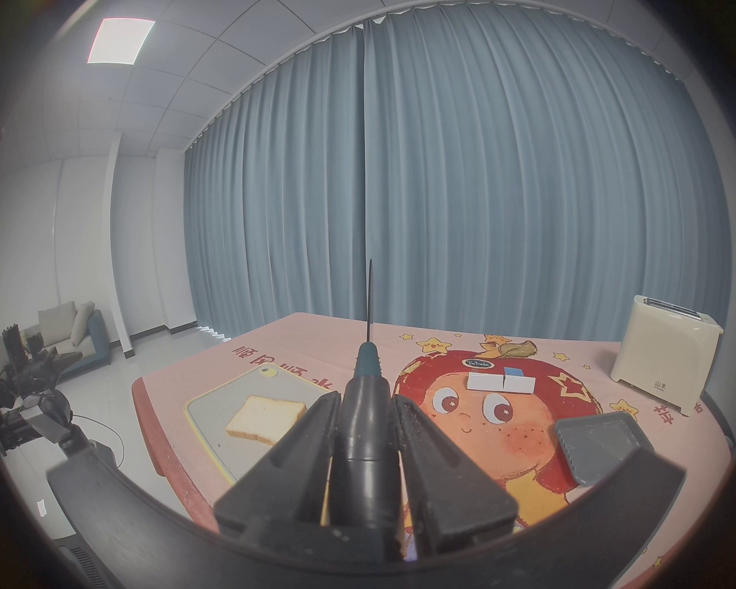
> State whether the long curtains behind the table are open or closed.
Drawn closed
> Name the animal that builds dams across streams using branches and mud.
The beaver builds dams across streams using branches and mud.
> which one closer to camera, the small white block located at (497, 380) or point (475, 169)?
small white block located at (497, 380)
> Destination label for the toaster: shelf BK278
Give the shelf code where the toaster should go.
The toaster should go on shelf BK278.
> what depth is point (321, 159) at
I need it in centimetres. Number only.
110.5
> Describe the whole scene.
A black gripper holds a pointed tool with a dark handle over a pink table covered in a cartoon design. On the table are a slice of bread on a board, a dark grey square plate, some small white pieces and a cream toaster. Behind it hang long blue-grey curtains, and a sofa stands off to the left.
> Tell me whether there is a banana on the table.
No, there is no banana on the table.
